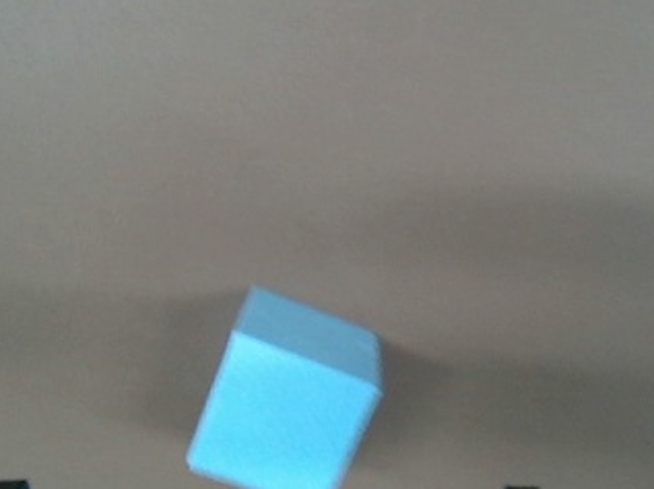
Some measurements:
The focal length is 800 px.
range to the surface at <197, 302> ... 36.6 centimeters
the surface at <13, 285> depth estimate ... 36.7 centimeters
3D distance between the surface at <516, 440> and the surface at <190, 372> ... 15.6 centimeters
